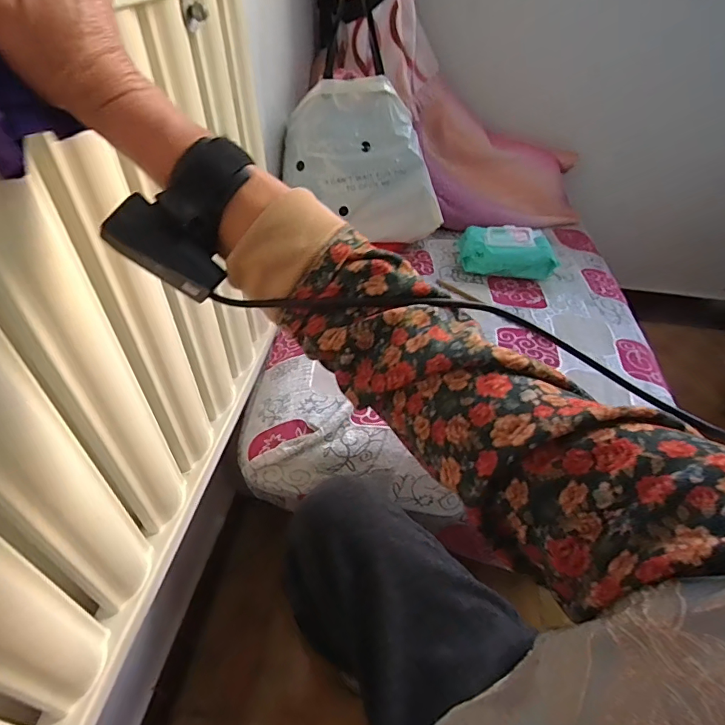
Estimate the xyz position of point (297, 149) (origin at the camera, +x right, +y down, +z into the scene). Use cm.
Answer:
(-12.0, -39.2, 86.1)

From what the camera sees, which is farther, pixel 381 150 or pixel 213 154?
pixel 381 150

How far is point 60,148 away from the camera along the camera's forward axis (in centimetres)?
32.7

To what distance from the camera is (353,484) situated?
512 mm

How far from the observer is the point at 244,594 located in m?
0.858

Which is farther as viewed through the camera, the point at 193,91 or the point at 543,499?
the point at 193,91

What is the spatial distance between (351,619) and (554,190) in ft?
3.550

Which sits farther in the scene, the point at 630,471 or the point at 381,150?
the point at 381,150

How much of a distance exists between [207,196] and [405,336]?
139 millimetres

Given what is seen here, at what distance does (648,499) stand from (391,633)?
339 mm

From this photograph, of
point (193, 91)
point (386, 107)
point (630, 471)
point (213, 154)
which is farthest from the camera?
point (386, 107)

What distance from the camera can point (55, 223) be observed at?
33.1cm

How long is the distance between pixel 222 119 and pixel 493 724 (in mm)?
608

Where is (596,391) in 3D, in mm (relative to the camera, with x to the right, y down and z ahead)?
(361, 45, 720)

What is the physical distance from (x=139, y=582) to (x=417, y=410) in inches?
15.91

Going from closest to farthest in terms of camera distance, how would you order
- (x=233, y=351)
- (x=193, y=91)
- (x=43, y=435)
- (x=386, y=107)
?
(x=43, y=435) → (x=193, y=91) → (x=233, y=351) → (x=386, y=107)

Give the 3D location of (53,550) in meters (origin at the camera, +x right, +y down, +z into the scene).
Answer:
(-0.250, 0.152, 0.379)

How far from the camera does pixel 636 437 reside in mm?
198

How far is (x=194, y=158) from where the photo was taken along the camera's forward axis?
264 mm

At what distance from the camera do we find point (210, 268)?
11.44 inches

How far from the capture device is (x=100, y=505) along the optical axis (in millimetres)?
413

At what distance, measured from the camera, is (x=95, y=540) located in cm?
41.0

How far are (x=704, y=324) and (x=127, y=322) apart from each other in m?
1.662
